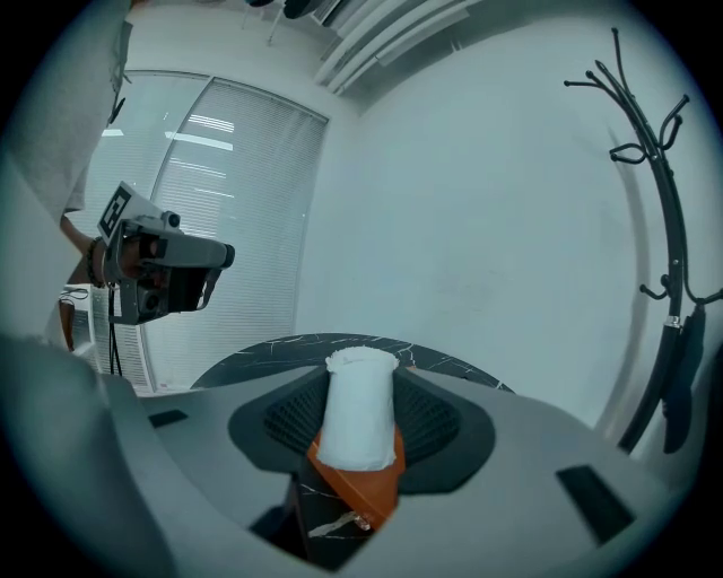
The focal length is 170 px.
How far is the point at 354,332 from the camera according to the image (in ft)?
3.524

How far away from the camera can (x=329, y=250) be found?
132.7 cm

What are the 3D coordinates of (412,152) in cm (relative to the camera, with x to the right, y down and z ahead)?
(30.3, -78.2, 83.5)

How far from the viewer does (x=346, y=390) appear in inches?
3.15

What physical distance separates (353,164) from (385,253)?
91.8 centimetres

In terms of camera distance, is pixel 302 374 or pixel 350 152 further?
pixel 350 152

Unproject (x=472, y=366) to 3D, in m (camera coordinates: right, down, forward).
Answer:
(0.415, 0.305, 0.535)

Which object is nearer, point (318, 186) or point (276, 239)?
point (276, 239)

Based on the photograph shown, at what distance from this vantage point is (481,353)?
1.714ft

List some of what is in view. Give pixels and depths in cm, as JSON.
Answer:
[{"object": "upright white roll", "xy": [359, 408], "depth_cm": 7.9}]

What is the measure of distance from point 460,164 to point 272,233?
1.200 metres

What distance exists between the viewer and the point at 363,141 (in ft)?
3.914

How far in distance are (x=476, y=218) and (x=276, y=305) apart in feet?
4.264

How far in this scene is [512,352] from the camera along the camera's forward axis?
44.0cm

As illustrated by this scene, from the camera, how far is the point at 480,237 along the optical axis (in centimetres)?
56.4

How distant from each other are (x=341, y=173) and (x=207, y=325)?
1.586 meters

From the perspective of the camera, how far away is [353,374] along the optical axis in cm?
8.1

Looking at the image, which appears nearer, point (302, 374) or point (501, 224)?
point (302, 374)
